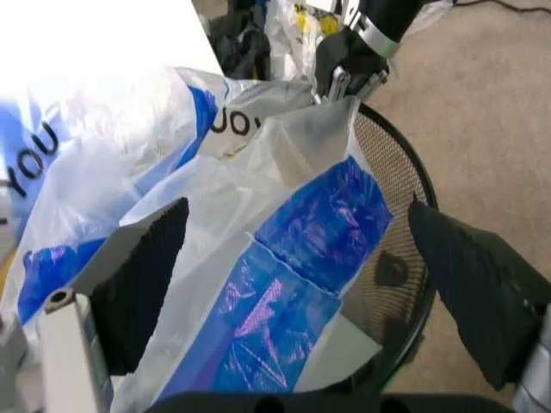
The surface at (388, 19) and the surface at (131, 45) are 443 millimetres apart.
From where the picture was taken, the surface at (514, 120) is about 620 millimetres away.
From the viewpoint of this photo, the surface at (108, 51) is 449 millimetres away.
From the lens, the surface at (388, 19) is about 227 millimetres away.
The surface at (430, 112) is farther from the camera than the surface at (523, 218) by 200 millimetres.
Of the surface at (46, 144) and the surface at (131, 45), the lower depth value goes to the surface at (46, 144).
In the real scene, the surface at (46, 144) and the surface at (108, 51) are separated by 174 millimetres, point to point.
